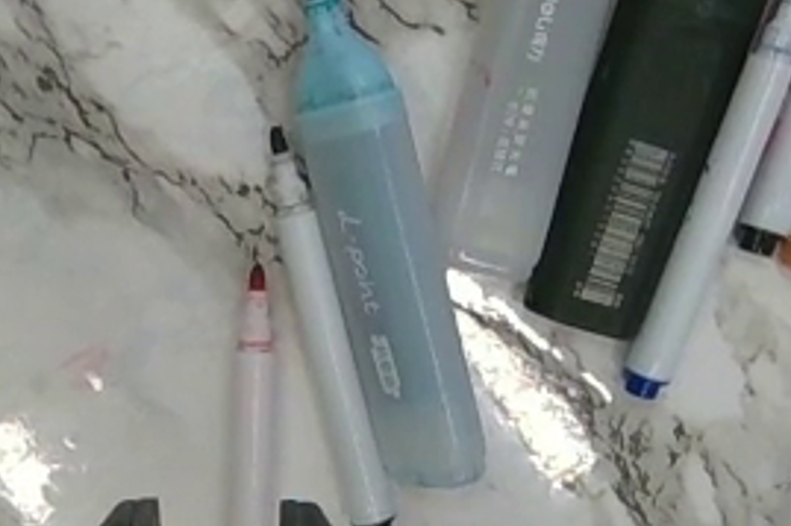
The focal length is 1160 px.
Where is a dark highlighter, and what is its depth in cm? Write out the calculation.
Pixel: (692, 1)
Edges: (599, 55), (730, 99)
Size in the image = √((730 - 599)² + (99 - 55)²) = 138 px
True size ≈ 2.7 cm
Depth = focal length · true size / size in the image = 1160 · 2.7 / 138 = 22.7 cm
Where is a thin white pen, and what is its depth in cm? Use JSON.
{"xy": [654, 357], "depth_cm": 23.6}
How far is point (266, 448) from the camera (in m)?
0.245
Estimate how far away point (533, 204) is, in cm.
22.5
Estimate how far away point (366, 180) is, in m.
0.218
